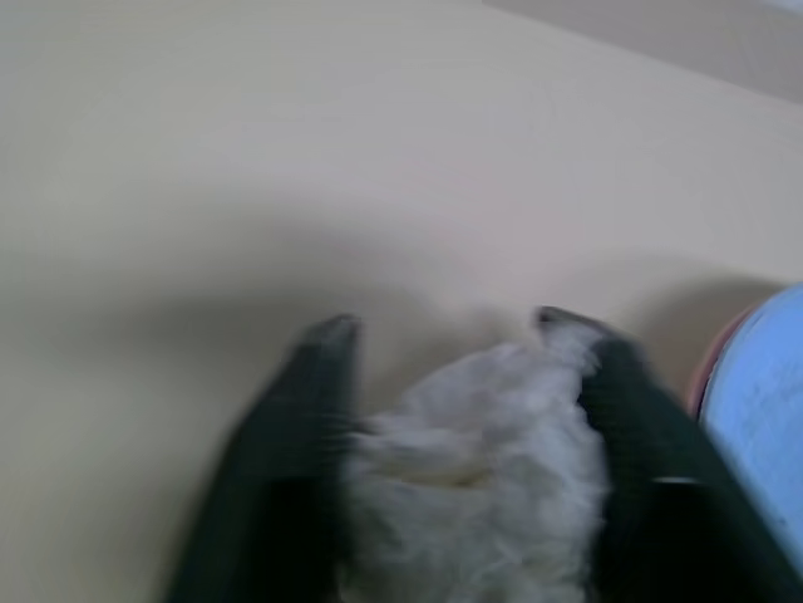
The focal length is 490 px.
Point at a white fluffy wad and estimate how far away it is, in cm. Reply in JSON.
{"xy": [478, 483], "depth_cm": 6.4}
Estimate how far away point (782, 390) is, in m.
0.132
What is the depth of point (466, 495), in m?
0.063
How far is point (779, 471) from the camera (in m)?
0.131
